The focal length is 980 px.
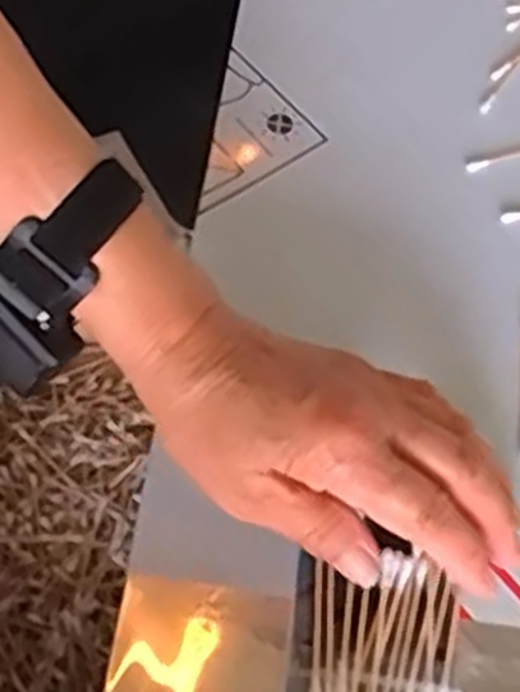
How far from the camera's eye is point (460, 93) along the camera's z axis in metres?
0.526

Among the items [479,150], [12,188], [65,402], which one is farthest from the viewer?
[65,402]

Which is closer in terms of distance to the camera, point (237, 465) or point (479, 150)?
point (237, 465)

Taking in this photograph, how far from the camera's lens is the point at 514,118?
20.46 inches

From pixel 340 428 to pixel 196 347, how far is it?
0.061 meters

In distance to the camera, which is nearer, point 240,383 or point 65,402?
point 240,383

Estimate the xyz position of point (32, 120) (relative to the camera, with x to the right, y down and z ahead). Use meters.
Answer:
(-0.082, -0.081, 0.347)

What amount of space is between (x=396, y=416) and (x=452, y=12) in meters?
0.302

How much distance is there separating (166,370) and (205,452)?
0.106 ft

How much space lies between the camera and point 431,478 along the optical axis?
36.2 cm

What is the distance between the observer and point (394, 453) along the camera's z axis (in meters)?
0.360

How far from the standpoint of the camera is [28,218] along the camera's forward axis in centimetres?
35.4

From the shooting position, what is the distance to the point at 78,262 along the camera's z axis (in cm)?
35.4

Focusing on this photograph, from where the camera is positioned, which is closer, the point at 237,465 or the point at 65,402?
the point at 237,465

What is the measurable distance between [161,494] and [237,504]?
0.055 metres

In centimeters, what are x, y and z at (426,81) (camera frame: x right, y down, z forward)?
(9.3, -14.9, 53.0)

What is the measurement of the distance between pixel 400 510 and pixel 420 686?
0.068 meters

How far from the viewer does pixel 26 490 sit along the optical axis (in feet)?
2.681

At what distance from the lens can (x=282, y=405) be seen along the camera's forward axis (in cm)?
35.2

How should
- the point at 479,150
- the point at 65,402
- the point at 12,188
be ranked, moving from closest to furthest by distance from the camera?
the point at 12,188 → the point at 479,150 → the point at 65,402

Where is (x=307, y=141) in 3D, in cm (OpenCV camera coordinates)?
(2.5, -10.8, 50.5)

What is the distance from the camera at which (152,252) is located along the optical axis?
370 mm

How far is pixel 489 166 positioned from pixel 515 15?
0.120 meters
